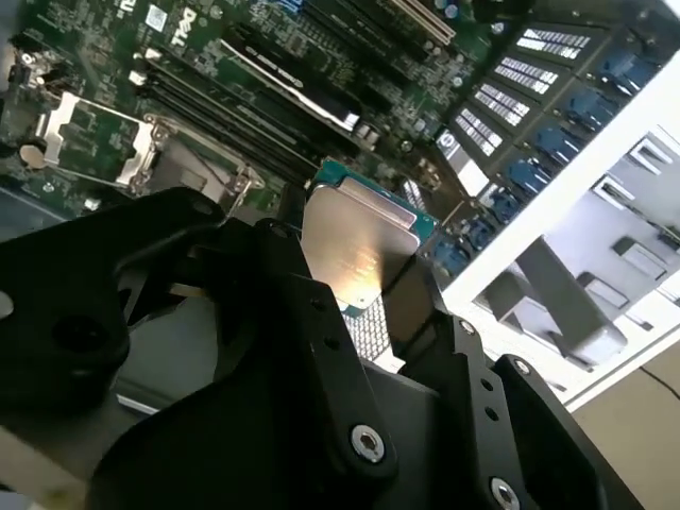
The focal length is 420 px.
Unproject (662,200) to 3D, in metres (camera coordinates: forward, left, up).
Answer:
(0.370, -0.288, 0.048)

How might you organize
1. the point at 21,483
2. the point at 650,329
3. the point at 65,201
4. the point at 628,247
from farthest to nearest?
the point at 650,329
the point at 628,247
the point at 65,201
the point at 21,483

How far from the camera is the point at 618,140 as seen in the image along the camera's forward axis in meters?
0.176

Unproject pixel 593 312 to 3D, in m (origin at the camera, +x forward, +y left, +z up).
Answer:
(0.286, -0.174, -0.040)

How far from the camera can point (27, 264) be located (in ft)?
0.219

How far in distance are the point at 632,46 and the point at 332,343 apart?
20.6cm

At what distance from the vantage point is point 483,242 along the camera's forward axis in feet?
0.767

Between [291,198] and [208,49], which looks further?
[208,49]

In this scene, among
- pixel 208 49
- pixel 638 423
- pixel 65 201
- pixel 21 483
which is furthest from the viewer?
pixel 638 423

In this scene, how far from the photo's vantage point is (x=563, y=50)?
0.730ft

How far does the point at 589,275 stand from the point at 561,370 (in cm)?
14.5

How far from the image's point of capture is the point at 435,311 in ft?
0.415

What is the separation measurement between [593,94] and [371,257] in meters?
0.144

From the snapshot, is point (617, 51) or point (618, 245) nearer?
point (617, 51)

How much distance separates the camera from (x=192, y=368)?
327 mm

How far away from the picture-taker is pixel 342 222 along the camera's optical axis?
0.140 meters

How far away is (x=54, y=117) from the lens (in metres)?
0.287

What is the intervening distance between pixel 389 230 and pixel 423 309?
0.096ft

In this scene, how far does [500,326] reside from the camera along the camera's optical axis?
1.503 feet

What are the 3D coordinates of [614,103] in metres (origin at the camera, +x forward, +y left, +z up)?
(0.193, -0.128, 0.070)

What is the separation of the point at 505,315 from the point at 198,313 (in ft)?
0.925
